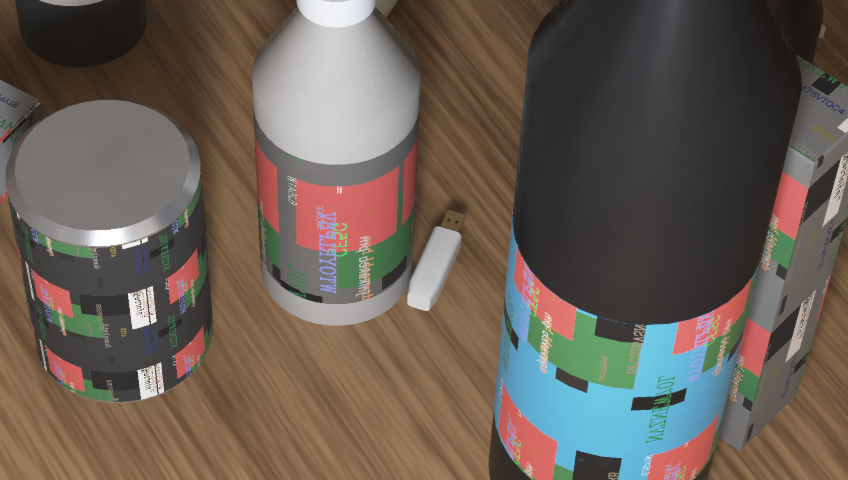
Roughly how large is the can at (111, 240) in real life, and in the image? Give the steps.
Real span ≈ 12.6 cm
Opposite edges: (92, 101), (135, 401)
Span in the image = √((135 − 92)² + (401 − 101)²) = 303 px
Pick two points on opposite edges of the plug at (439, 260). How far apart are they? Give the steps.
Real span ≈ 1.4 cm
Opposite edges: (422, 253), (451, 266)
Span in the image = √((451 − 422)² + (266 − 253)²) = 32 px
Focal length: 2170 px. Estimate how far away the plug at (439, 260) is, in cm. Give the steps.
Depth = focal length × real span / span in the image = 2170 × 1.4 / 32 = 94.9 cm
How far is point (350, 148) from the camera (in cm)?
82.8
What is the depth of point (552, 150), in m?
0.686
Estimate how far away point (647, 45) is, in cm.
65.2
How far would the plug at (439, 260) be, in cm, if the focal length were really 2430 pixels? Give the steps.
Depth = focal length × real span / span in the image = 2430 × 1.4 / 32 = 106.3 cm
